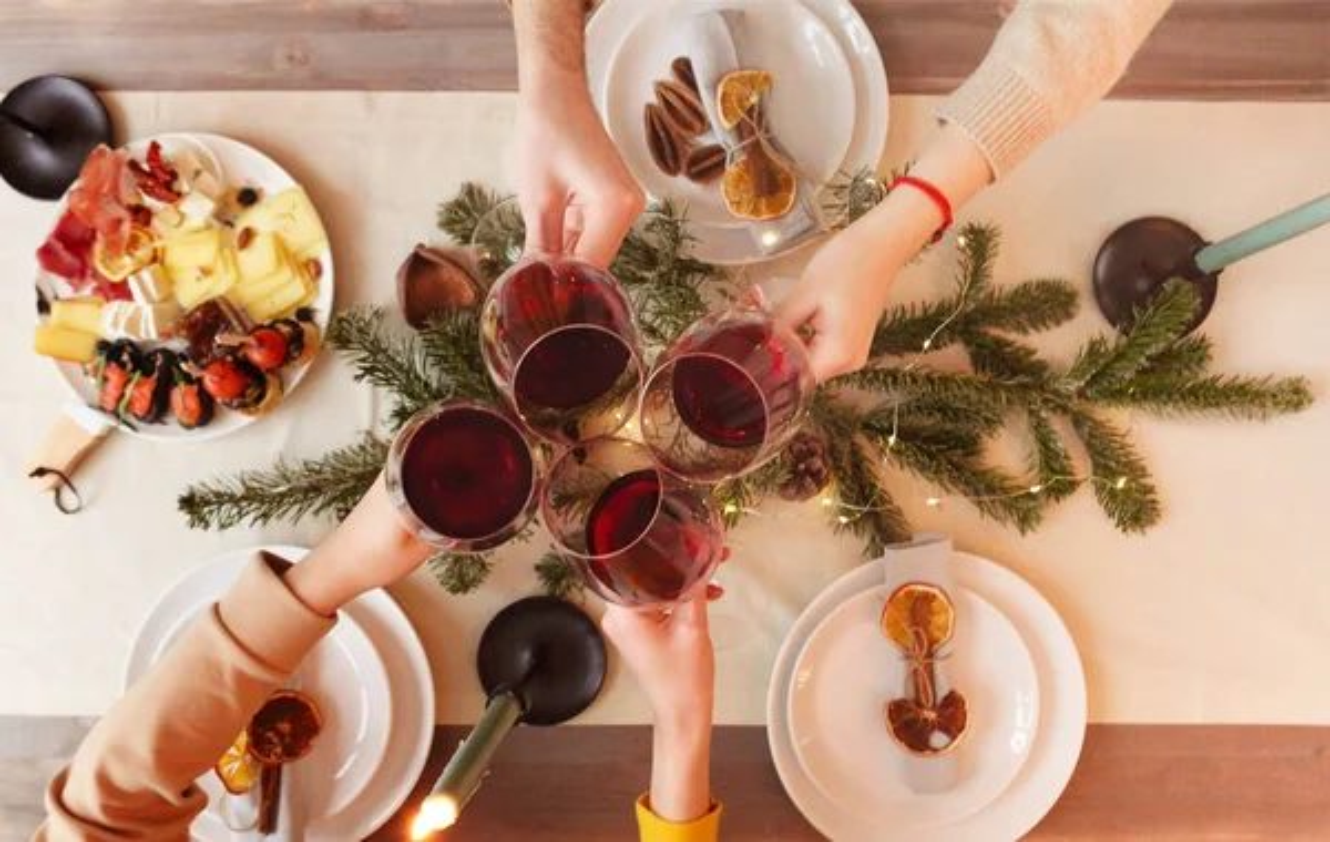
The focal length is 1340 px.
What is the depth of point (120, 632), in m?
1.12
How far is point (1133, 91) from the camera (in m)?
1.12
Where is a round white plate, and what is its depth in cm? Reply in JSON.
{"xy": [231, 173], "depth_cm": 110.7}
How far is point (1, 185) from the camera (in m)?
1.12
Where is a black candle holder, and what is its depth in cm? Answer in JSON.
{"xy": [544, 659], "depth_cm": 110.7}
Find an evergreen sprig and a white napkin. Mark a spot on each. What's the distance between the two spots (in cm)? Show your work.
Evergreen sprig: at (287, 488), depth: about 105.4 cm
White napkin: at (943, 579), depth: about 107.0 cm
Gap in the image plane: about 52.4 cm
Depth gap = 107.0 - 105.4 = 1.6 cm
Straight-line distance = sqrt(gap in the image plane^2 + depth gap^2) = sqrt(52.4^2 + 1.6^2) = 52.4 cm
